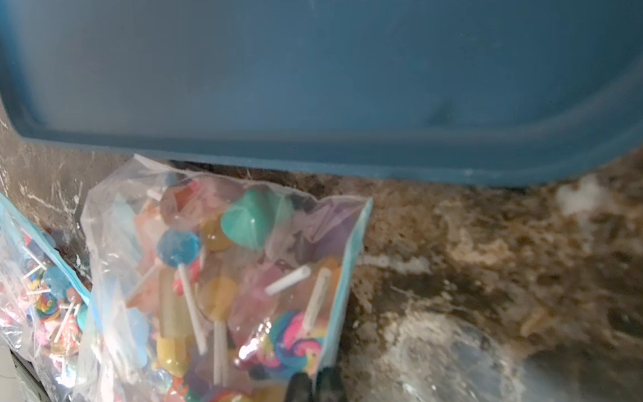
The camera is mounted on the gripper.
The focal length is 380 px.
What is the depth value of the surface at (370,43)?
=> about 0.094 m
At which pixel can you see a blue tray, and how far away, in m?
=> (303,16), 0.103 m
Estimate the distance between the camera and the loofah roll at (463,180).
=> I can't spot any loofah roll.
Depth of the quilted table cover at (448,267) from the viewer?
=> I can't spot any quilted table cover.
